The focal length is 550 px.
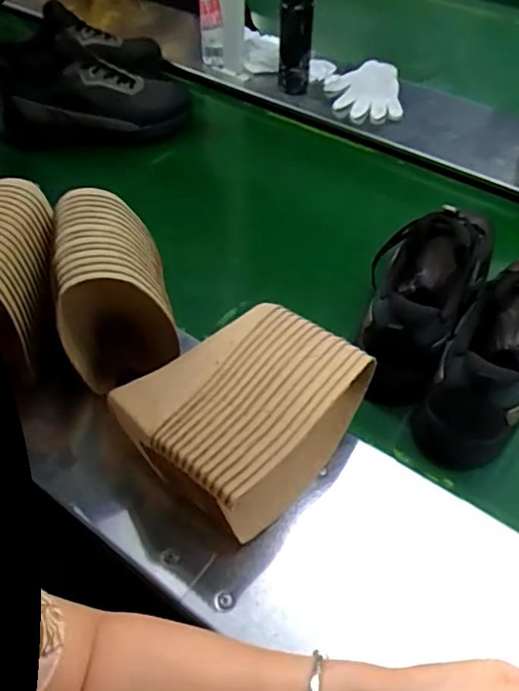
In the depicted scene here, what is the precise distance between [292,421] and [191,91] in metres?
0.890

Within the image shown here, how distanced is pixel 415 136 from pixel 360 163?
0.145 meters

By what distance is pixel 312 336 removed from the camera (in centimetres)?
50.9

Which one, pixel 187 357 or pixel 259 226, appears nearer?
pixel 187 357

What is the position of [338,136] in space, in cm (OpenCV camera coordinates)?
(14.6, -38.4, 101.7)

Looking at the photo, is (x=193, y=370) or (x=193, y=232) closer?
(x=193, y=370)

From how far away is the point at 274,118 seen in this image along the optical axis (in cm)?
106.2

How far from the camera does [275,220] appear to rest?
3.309 ft

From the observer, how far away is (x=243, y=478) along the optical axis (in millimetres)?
434

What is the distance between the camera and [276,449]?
44.4 cm

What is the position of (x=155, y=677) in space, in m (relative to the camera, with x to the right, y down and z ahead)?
(-0.064, 0.205, 0.341)

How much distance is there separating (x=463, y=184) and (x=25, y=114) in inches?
28.68

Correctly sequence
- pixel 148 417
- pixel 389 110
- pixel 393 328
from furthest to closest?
pixel 389 110, pixel 393 328, pixel 148 417

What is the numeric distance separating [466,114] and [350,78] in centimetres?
23.3

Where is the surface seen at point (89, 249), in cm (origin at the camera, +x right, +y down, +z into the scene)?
(-15.1, -8.5, 49.2)

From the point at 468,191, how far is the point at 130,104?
0.579m

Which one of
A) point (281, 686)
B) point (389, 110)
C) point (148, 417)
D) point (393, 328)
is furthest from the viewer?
point (389, 110)

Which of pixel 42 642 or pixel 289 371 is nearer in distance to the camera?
pixel 42 642

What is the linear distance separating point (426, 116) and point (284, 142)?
27.7 cm

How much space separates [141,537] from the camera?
1.660 feet

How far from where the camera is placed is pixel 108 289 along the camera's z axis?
19.01 inches

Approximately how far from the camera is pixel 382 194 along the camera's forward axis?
963 mm

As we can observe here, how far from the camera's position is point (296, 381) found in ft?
1.557
